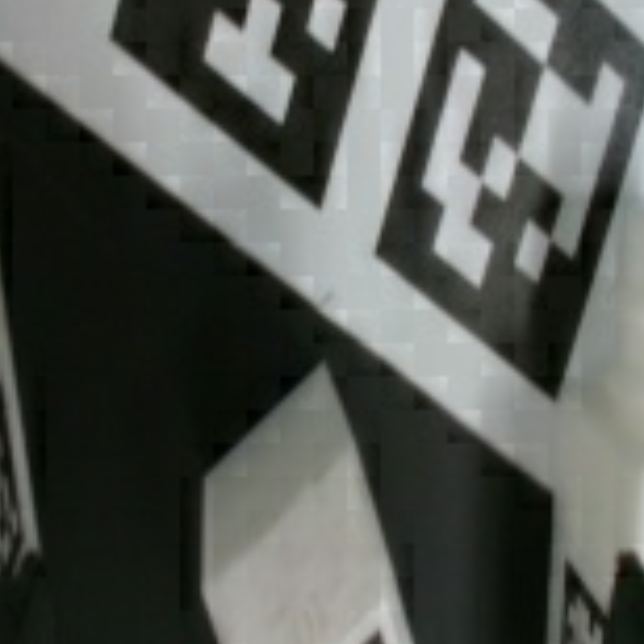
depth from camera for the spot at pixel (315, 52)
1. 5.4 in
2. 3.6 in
1. 5.4 in
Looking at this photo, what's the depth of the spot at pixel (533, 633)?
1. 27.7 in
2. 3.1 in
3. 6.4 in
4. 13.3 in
3. 6.4 in
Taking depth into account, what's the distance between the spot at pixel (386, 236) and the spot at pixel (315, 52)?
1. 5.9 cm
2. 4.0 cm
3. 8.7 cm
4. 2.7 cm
4. 2.7 cm
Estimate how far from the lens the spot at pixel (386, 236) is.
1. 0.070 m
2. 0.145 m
2. 0.145 m
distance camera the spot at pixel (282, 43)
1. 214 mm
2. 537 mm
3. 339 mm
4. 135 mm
4. 135 mm
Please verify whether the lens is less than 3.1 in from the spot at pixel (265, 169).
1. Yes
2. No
2. No
